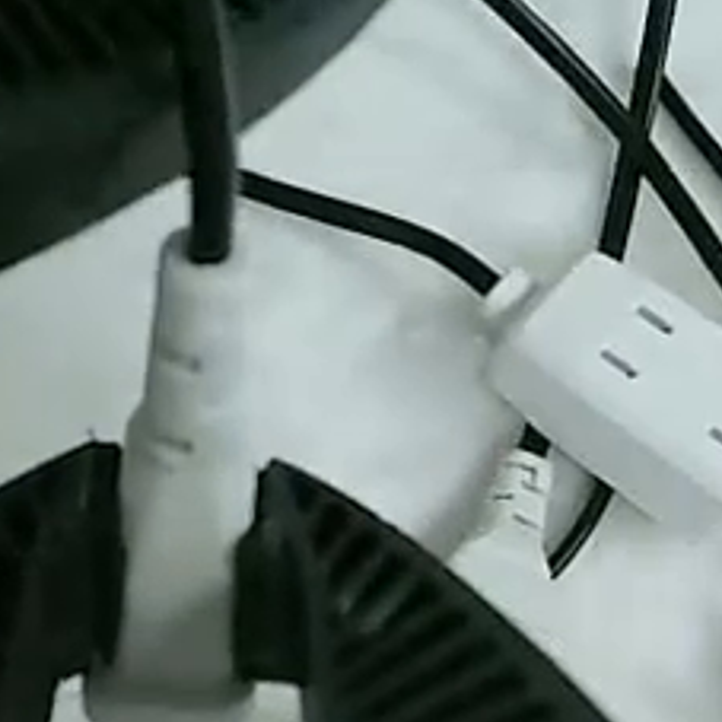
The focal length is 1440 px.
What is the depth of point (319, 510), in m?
0.13
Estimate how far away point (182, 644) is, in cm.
12.7
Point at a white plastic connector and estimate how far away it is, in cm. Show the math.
Location: (659, 402)
Edge pixels: (583, 463), (692, 311)
Span in pixels = √((692 − 583)² + (463 − 311)²) = 187 px
Physical span ≈ 3.3 cm
Distance from the camera = focal length × physical span / span in pixels = 1440 × 3.3 / 187 = 25.4 cm
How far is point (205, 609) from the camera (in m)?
0.13
